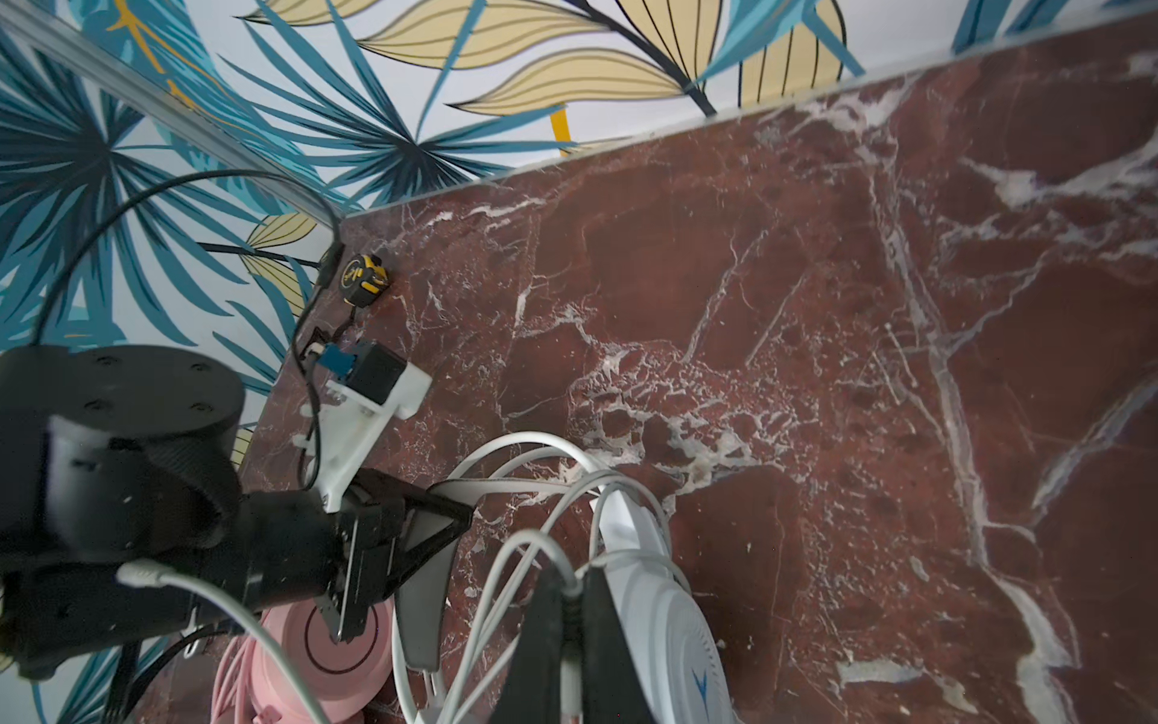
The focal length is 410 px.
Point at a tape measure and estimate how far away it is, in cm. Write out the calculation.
Pixel: (363, 275)
Edges: (344, 297), (381, 261)
Apparent size = sqrt((381 - 344)^2 + (297 - 261)^2) = 52 px
True size ≈ 6.3 cm
Distance from the camera = focal length * true size / apparent size = 410 * 6.3 / 52 = 49.7 cm
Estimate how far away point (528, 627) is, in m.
0.075
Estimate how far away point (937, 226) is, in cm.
23.9
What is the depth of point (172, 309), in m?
0.588
